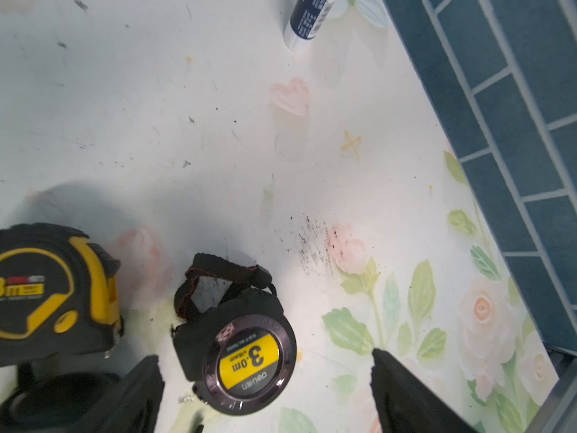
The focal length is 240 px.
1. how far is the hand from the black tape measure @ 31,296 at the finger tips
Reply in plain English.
Around 0.111 m, I'd say.
